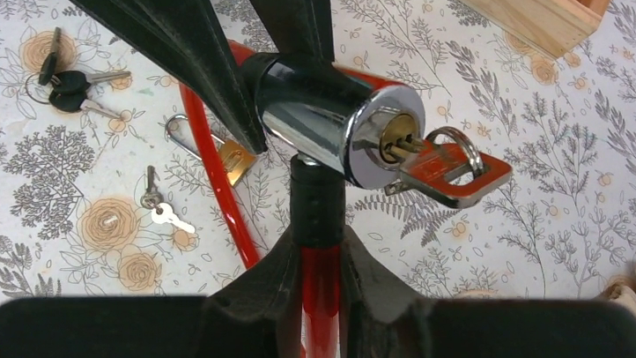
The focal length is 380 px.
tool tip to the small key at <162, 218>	18 cm
